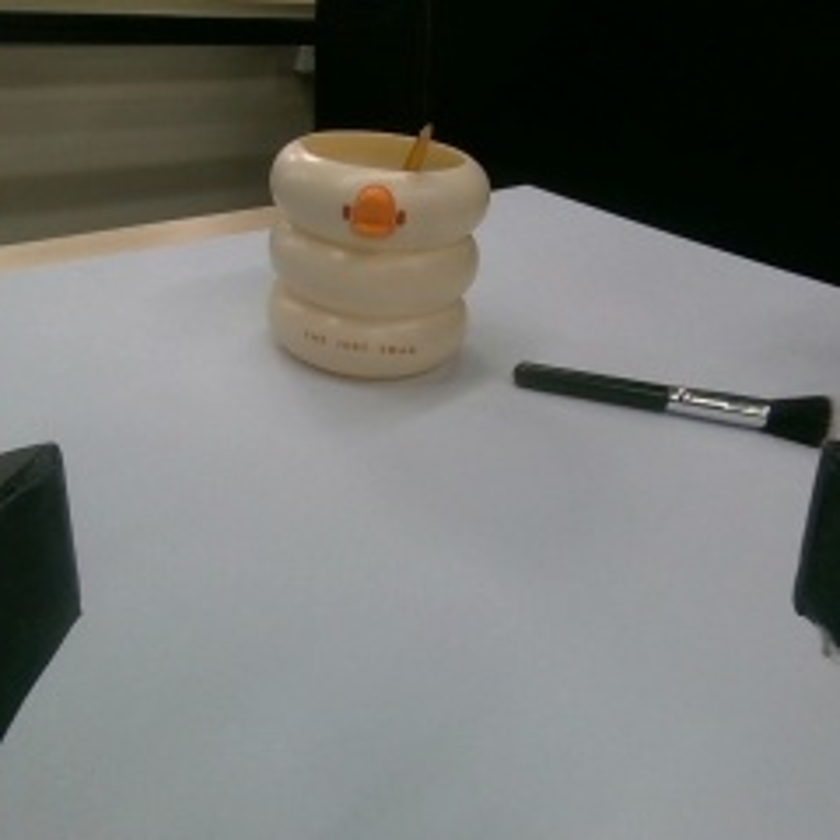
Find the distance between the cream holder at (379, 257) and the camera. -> About 33.5 centimeters.
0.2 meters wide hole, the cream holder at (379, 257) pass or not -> Yes
